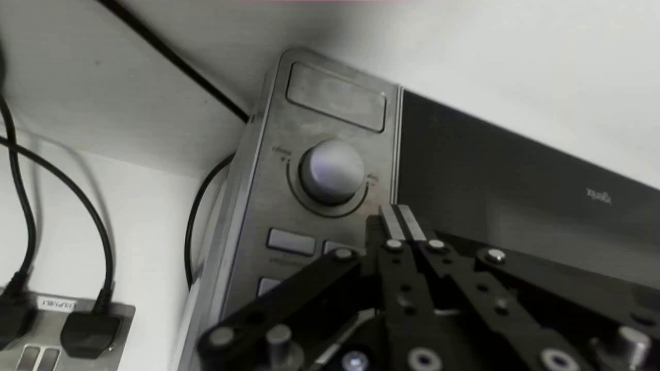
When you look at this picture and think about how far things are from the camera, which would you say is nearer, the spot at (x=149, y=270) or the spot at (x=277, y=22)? the spot at (x=277, y=22)
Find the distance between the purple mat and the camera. can't see any purple mat
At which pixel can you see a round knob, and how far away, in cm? (x=333, y=170), 17.0 cm
